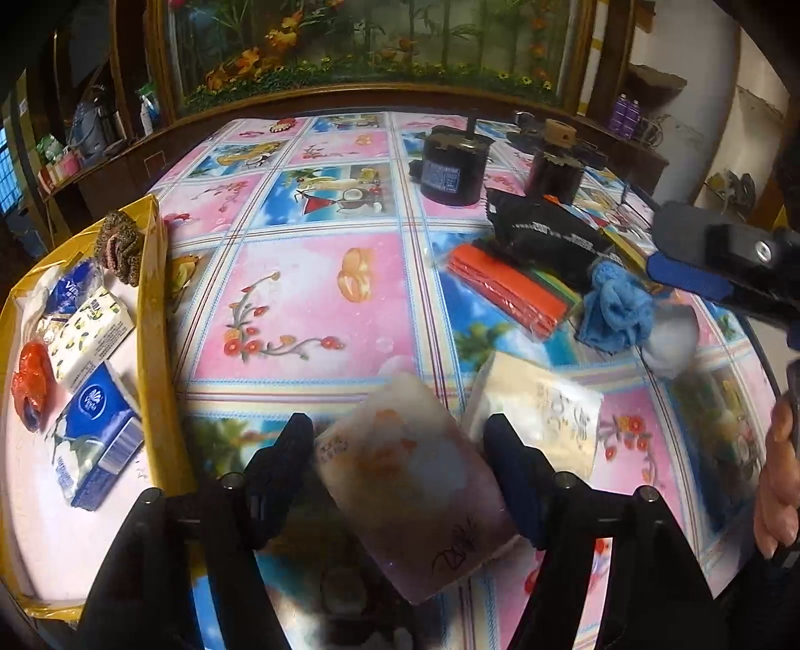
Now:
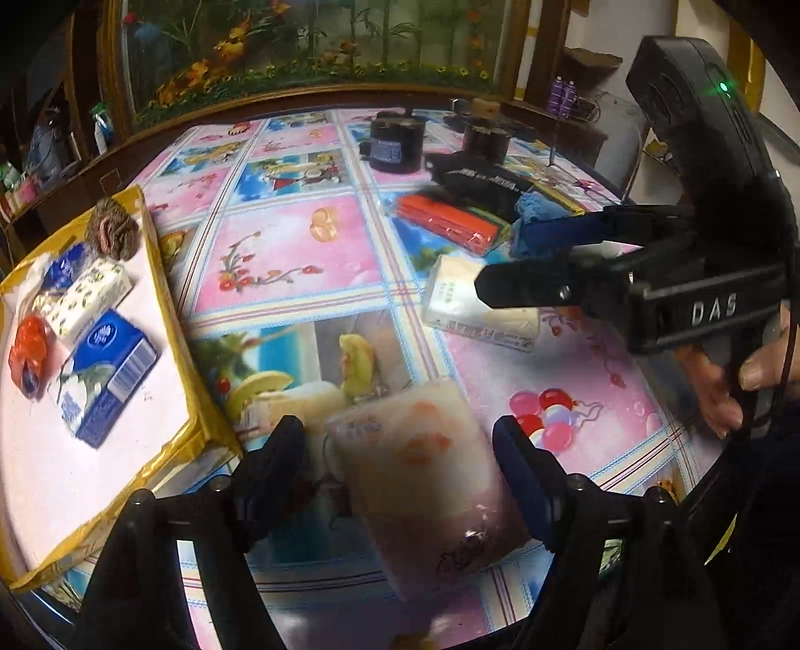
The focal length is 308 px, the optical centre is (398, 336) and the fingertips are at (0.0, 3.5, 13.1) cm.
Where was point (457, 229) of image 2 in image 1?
[518, 305]
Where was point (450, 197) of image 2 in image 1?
[514, 256]
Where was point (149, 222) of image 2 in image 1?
[158, 243]
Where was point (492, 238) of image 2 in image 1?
[559, 320]
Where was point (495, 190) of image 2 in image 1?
[569, 251]
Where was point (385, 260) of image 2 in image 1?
[424, 339]
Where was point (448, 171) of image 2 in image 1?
[516, 223]
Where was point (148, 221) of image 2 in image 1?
[157, 243]
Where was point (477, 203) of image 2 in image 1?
[545, 266]
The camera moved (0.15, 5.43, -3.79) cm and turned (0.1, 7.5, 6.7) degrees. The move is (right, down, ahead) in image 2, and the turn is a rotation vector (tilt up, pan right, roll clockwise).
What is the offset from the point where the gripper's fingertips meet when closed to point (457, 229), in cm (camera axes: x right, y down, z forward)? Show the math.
Same point in image 1: (518, 305)
Lens distortion: small
With the camera's turn undone = (518, 305) rotated by (-0.1, -7.5, -6.7) degrees = (469, 296)
Parallax in y = 296 − 229 = 67 px
Pixels from centre = 296 − 336 = -40 px
Depth = (focal length × move down − pixels from centre × move ahead) ÷ parallax = (308 × 5.43 − (-40) × (-3.79)) ÷ 67 = (1672.44 − 151.6) ÷ 67 = 1520.84 ÷ 67 = 22.7 cm
Right of the camera ≈ 4.6 cm
Down from the camera ≈ -8.3 cm
From the fingertips = (right, down, depth) − fingertips = (4.6, -8.3, 22.7) − (0.0, 3.5, 13.1) = (4.6, -11.8, 9.6) cm
Between the fingers? no
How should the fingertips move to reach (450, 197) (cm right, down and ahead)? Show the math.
Same point in image 1: (514, 256)
Lens distortion: too large to triangulate
Estimated depth ≈ 23.2 cm
Right of the camera ≈ 4.2 cm
Down from the camera ≈ -11.4 cm
From the fingertips = (right, down, depth) − fingertips = (4.2, -11.4, 23.2) − (0.0, 3.5, 13.1) = (4.2, -14.9, 10.1) cm
Between the fingers? no
